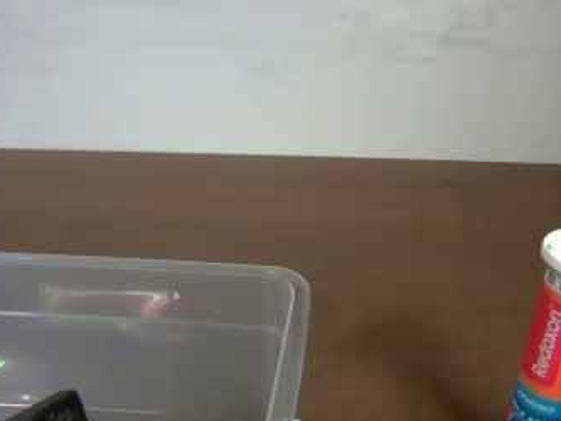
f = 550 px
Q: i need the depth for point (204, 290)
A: about 265 mm
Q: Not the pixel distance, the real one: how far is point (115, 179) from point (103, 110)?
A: about 92 mm
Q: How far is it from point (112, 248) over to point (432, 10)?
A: about 376 mm
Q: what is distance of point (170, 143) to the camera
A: about 643 mm
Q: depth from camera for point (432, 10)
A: about 535 mm
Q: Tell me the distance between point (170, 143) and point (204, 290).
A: about 404 mm
